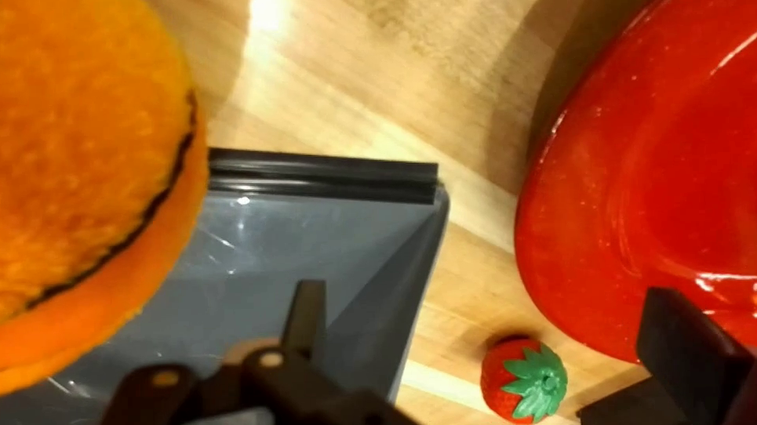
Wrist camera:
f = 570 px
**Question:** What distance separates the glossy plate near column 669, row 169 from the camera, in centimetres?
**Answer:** Approx. 20.6cm.

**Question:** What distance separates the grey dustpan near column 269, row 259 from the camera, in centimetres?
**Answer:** Approx. 24.7cm.

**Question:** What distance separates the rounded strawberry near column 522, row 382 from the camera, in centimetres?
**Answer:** Approx. 28.3cm.

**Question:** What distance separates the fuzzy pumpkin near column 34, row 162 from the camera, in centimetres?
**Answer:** Approx. 10.9cm.

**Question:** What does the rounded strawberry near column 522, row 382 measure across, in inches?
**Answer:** Approx. 1.7in.

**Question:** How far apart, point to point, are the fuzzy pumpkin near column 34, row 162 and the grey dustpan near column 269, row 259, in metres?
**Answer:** Approx. 0.142m.

